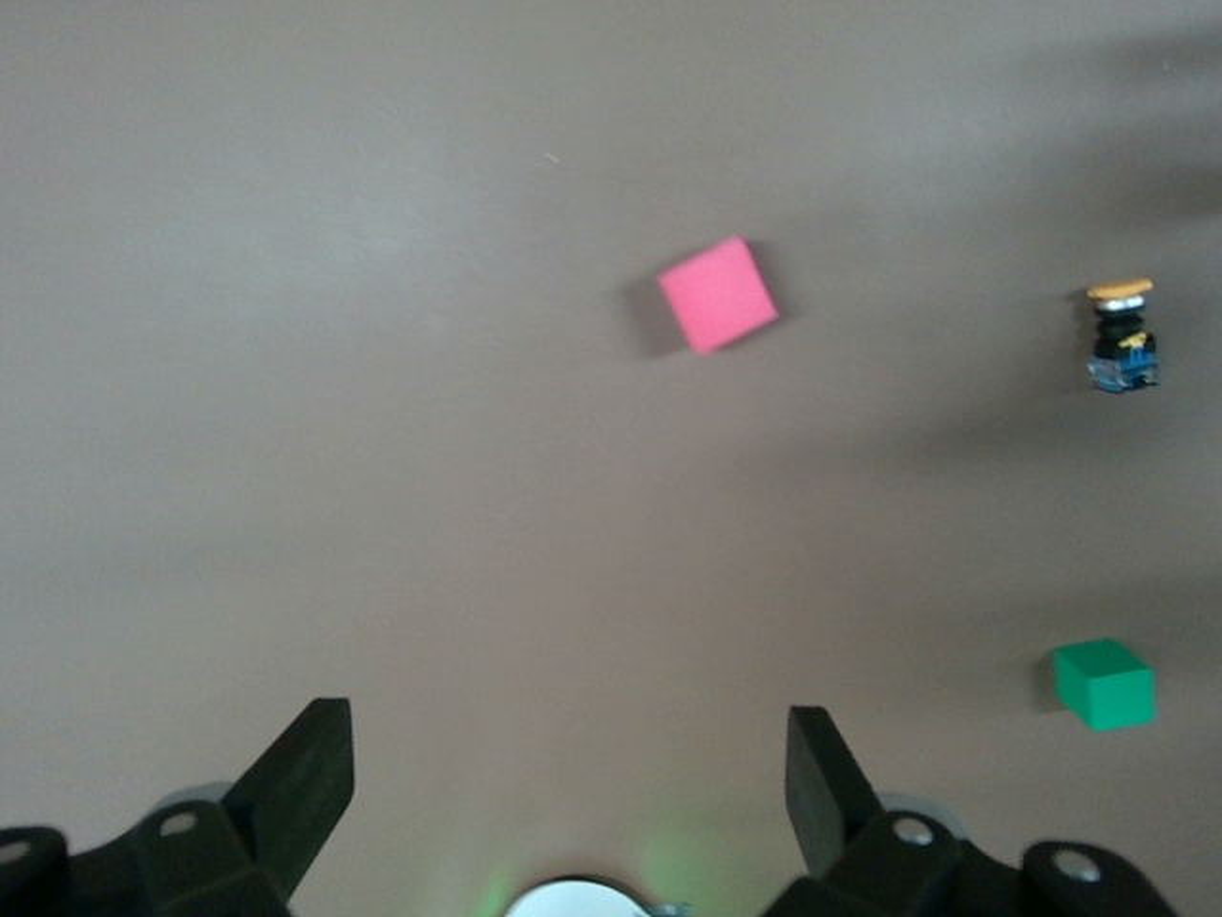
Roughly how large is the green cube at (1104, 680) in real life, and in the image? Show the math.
Physical span ~ 7.0 cm
Endpoints: (1100, 641), (1109, 728)
Apparent span = sqrt((1109 - 1100)**2 + (728 - 641)**2) = 87 px
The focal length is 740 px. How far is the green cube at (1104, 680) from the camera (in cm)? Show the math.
Depth = focal length * physical span / apparent span = 740 * 7.0 / 87 = 59.5 cm
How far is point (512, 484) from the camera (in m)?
0.599
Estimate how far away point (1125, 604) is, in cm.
61.8
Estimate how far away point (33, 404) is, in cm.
58.8
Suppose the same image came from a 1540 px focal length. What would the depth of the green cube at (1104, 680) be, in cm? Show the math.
Depth = focal length * physical span / apparent span = 1540 * 7.0 / 87 = 123.9 cm
